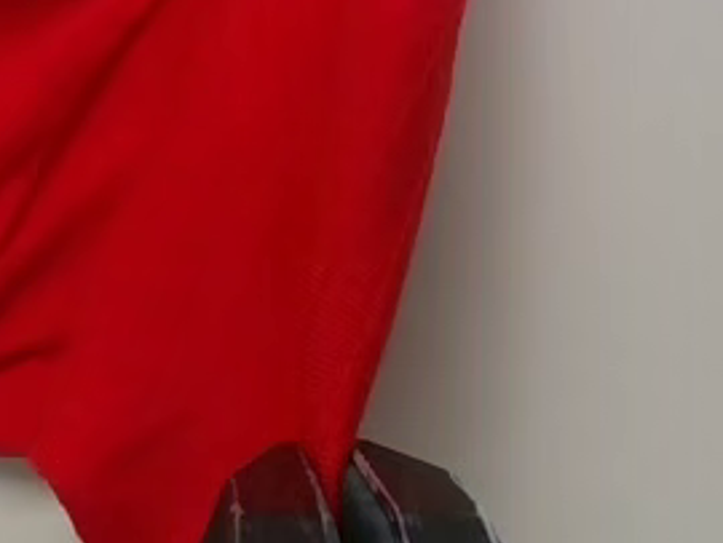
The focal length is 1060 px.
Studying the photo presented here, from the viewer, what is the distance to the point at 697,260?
0.441ft

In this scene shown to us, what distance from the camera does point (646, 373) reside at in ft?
0.421

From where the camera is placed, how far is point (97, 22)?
0.513 ft

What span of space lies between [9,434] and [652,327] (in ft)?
0.274

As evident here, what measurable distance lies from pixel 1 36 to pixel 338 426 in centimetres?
9.8

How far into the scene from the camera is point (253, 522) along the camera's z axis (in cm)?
7.4

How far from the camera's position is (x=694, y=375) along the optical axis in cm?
12.8

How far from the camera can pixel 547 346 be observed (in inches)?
5.09

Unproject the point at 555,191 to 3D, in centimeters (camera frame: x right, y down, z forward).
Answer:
(2.4, -1.0, 13.9)

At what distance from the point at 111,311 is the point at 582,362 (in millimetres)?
61

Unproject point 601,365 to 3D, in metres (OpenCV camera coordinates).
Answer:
(0.028, 0.011, 0.129)

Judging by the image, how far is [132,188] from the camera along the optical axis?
14.7 centimetres

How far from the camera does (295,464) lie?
8.6cm

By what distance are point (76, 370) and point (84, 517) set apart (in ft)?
0.071

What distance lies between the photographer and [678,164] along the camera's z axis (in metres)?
0.140

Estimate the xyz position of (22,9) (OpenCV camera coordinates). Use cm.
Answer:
(-5.2, -4.0, 16.1)
